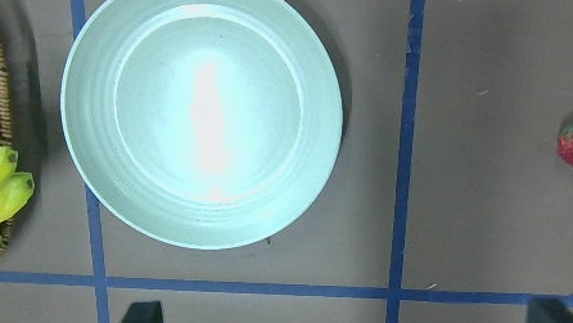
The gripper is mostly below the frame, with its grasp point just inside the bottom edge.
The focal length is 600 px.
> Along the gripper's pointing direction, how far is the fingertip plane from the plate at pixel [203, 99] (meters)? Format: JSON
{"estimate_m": 0.285}
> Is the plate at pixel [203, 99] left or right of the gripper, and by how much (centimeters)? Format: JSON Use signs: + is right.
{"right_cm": -8.8}
